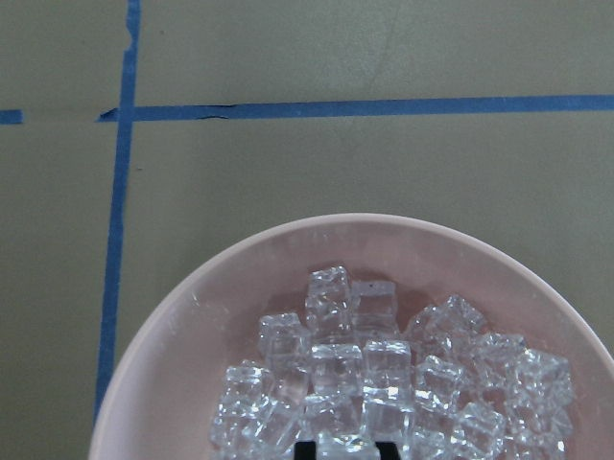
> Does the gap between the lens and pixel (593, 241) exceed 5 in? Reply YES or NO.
YES
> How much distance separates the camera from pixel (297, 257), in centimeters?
20
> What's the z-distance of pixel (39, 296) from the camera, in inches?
11
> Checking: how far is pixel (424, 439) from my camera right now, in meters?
0.20
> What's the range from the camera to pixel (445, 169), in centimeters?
27
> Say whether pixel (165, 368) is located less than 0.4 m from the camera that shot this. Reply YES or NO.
YES
